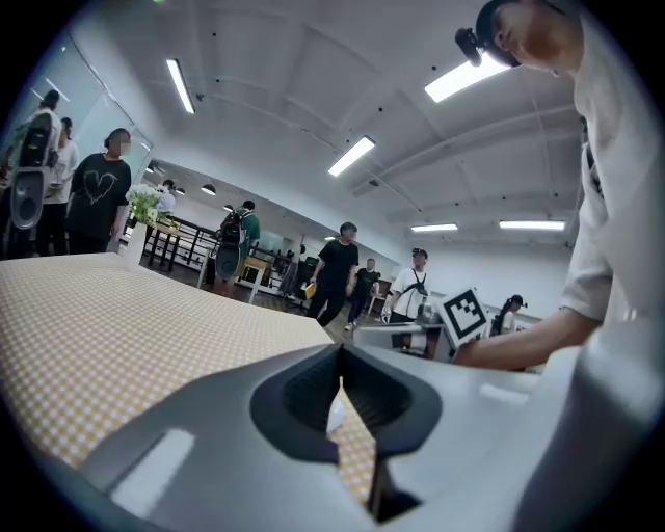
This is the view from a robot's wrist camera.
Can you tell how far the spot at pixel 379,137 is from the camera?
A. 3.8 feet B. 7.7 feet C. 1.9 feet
B
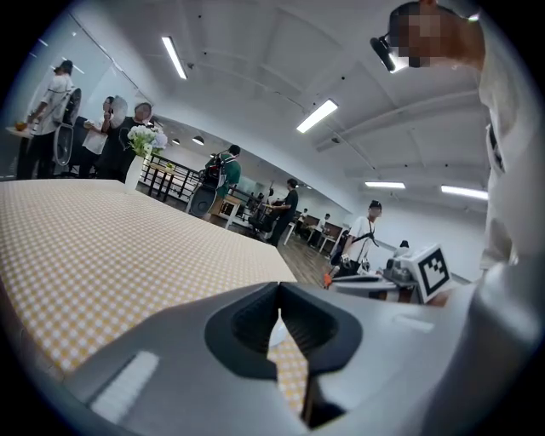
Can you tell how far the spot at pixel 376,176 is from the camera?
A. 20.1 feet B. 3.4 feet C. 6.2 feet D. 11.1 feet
D
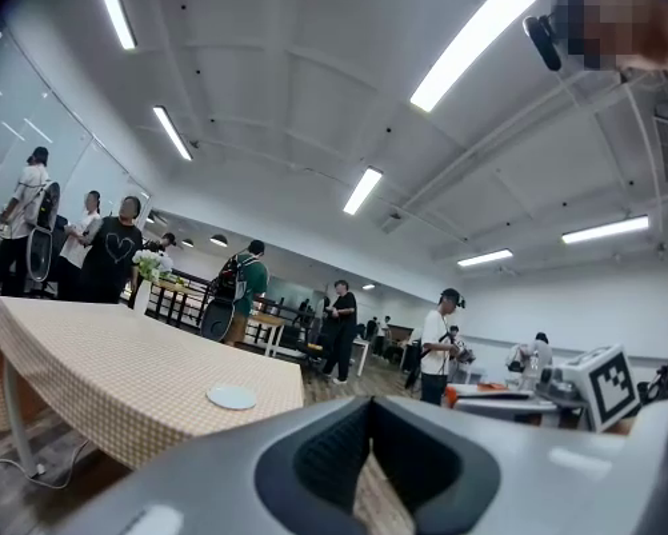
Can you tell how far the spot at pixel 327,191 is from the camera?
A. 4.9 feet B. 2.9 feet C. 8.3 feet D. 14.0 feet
D
